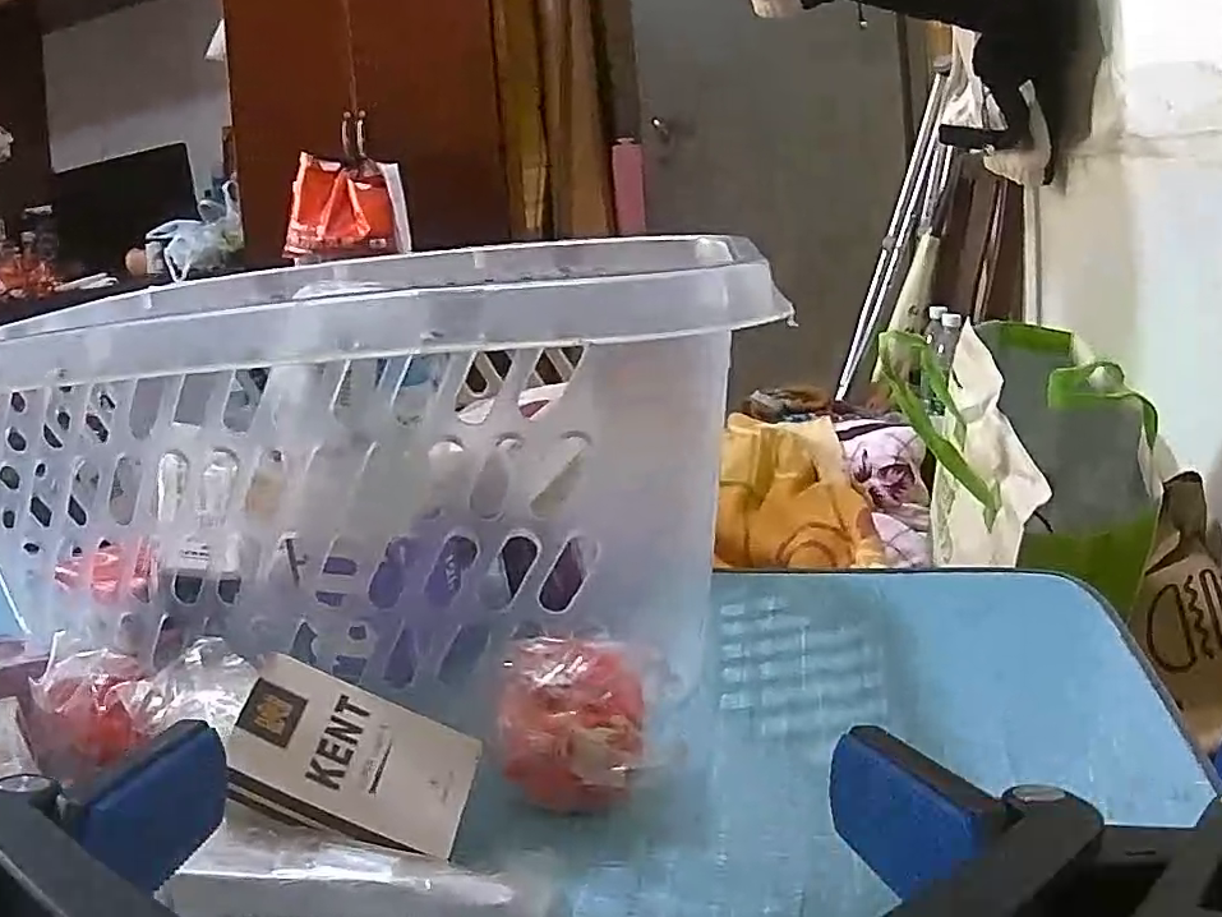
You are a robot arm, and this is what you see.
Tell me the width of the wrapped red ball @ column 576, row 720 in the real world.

Around 3.7 cm.

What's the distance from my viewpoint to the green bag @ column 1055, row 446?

Around 66.6 cm.

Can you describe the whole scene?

A translucent slotted basket filled with assorted items stands on a table, with a small printed box and red bundles in clear plastic in front of it. Behind the table are fabrics, a shopping bag, a door and a wooden cabinet with a bag hanging from its handles. Two gripper jaws reach in from the bottom corners.

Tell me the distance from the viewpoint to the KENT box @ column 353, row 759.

Around 21.4 cm.

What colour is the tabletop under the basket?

The tabletop is light blue.

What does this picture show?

It shows a clear plastic basket and several small packaged items on a table in a cluttered room, with gripper jaws at the bottom edge.

